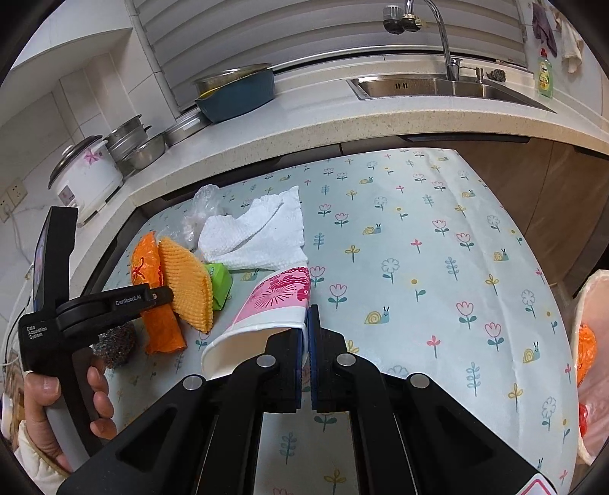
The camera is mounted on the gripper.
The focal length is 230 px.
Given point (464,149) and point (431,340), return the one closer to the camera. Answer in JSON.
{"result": "point (431,340)"}
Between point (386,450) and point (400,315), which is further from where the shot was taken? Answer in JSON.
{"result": "point (400,315)"}
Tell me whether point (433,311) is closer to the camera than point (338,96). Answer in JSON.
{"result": true}
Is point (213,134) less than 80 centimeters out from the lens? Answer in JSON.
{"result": true}
